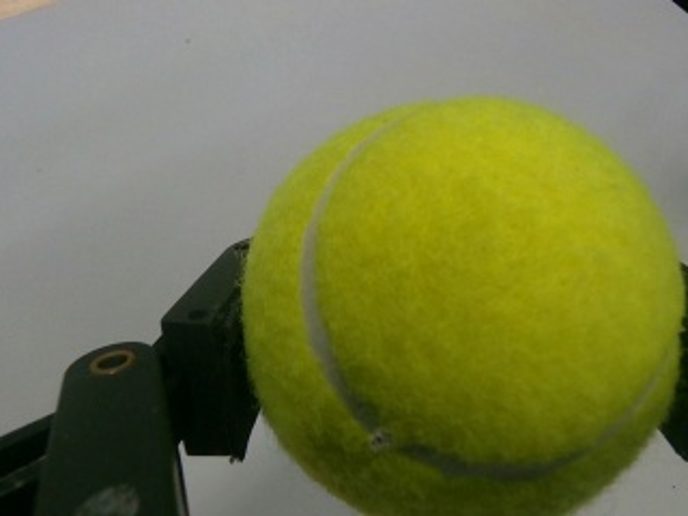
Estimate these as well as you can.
Query: Please verify whether the lens is less than 200mm from point (400, 26). (Y/N)
Result: N
Query: Please verify whether the lens is less than 420mm from point (235, 67). (Y/N)
Result: Y
Query: Please verify whether the lens is less than 84mm from point (145, 259). (Y/N)
Result: N
Query: Please verify whether the lens is less than 400mm from point (203, 29). (Y/N)
Result: Y
Query: Please verify whether the lens is less than 100mm from point (338, 119). (Y/N)
Result: N
Query: Please verify whether the lens is less than 100mm from point (56, 267). (Y/N)
Result: N
Query: Report the depth value at point (46, 271). (in mm)
Result: 199mm
